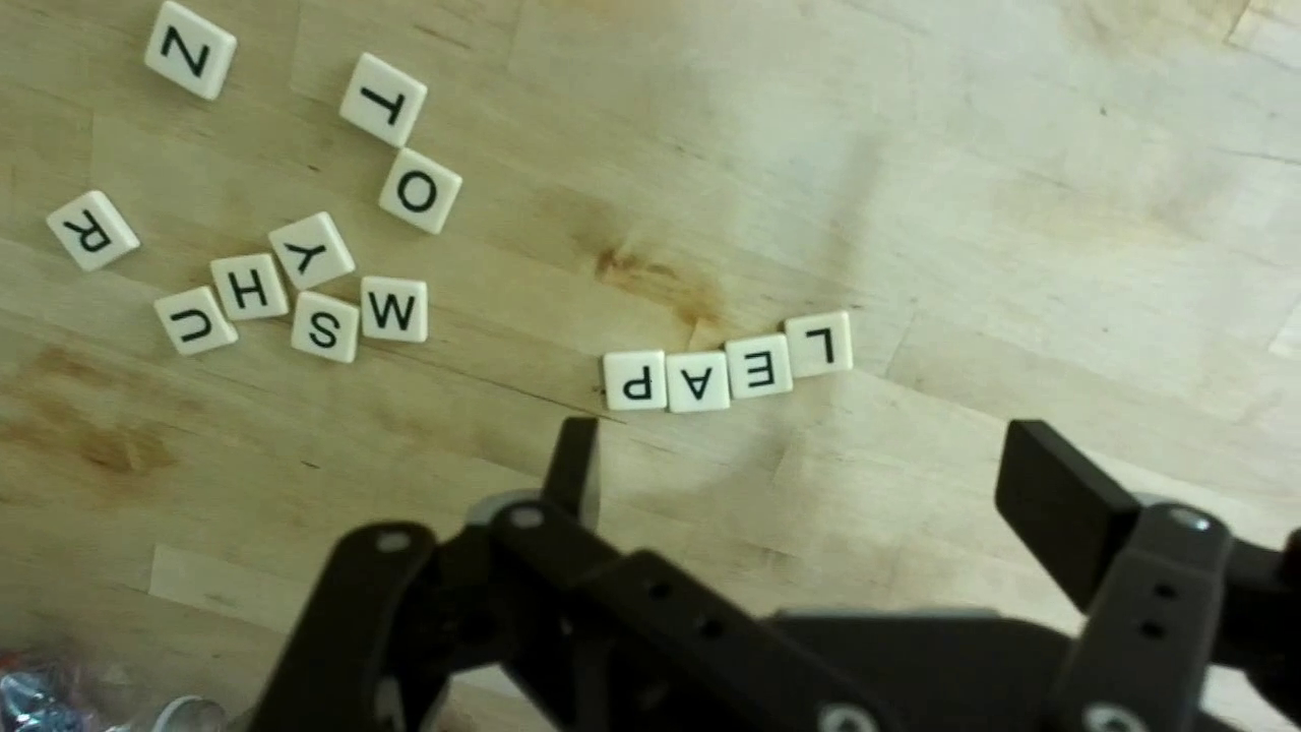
Prompt: How wide do my fingers need to spread to hold the lettered tile near (422, 186) (cm)? No need to be exact. Say it as you would aloud.
Response: Two centimetres.

